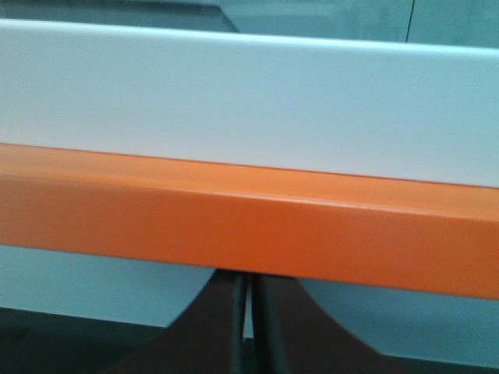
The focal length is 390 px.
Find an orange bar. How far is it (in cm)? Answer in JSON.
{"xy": [391, 233], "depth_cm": 8.8}
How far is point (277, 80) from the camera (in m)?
0.096
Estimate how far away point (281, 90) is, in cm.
9.7
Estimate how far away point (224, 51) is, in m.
0.096
